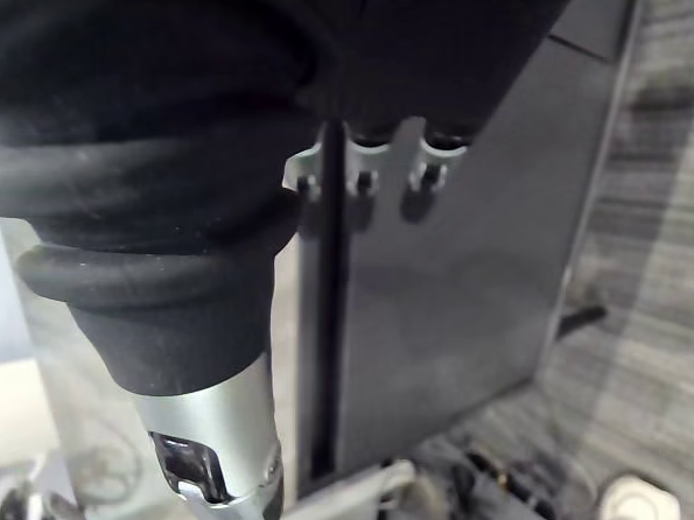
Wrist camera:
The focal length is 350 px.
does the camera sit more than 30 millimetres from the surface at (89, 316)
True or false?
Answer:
true
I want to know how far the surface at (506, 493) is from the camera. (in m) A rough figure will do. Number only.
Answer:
0.73
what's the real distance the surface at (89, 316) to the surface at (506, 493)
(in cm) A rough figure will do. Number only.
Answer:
92
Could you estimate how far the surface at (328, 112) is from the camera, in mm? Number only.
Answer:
75
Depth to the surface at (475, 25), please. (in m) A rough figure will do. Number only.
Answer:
0.06
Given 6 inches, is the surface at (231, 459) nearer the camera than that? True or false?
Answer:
true
